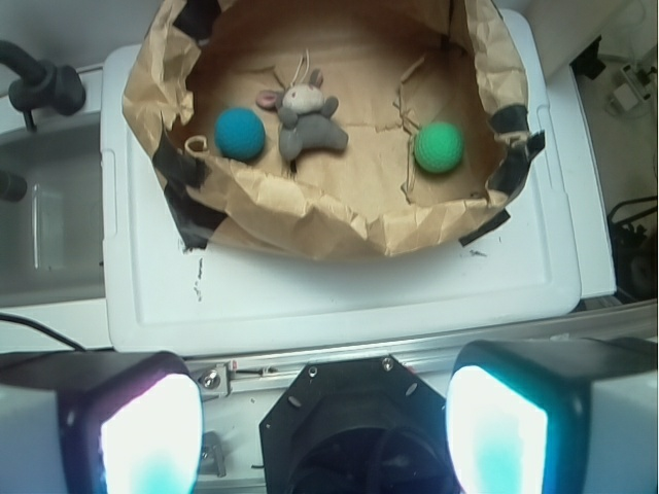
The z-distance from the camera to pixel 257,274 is 12 inches.
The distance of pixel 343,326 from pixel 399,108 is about 8 inches.
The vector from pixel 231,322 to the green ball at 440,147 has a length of 9 inches.
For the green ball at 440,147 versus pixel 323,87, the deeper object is pixel 323,87.
